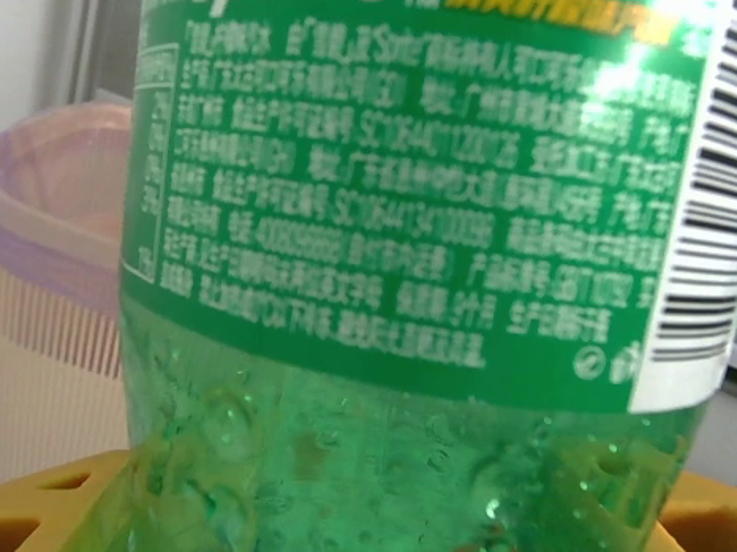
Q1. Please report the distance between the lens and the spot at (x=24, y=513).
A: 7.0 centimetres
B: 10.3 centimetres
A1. A

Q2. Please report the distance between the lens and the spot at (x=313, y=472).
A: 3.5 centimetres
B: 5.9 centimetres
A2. B

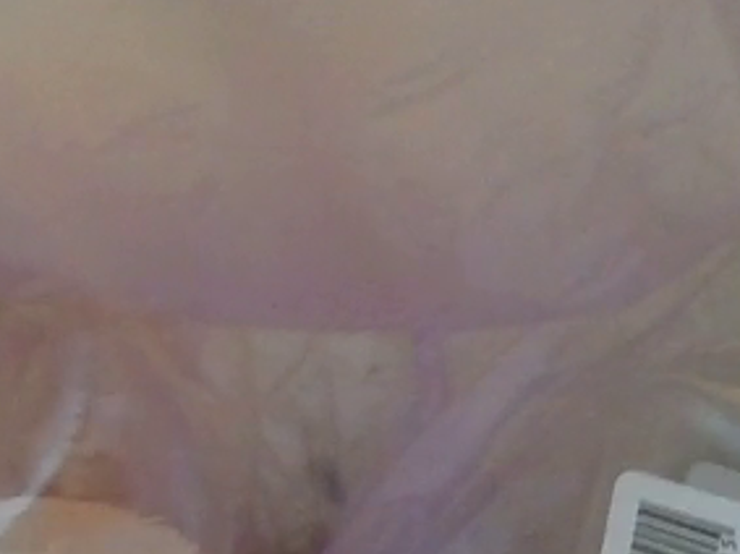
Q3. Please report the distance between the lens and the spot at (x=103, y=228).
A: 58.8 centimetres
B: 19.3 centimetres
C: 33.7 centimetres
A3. B

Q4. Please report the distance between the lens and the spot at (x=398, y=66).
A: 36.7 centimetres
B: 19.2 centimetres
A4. B

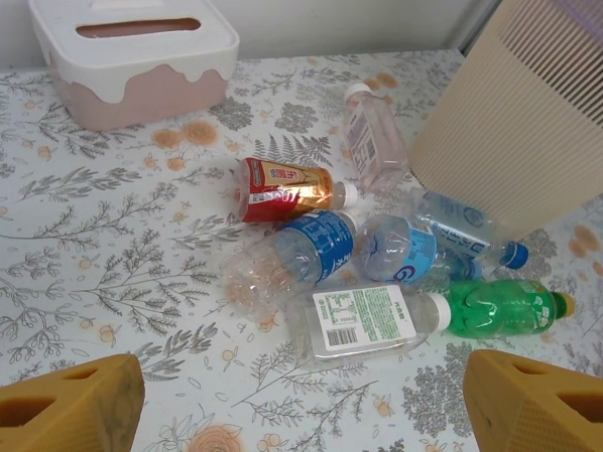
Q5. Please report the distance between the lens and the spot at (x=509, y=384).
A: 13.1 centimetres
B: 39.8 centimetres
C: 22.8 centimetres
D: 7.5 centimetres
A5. D

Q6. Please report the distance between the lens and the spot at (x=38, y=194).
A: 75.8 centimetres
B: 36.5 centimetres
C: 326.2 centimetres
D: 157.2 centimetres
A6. B

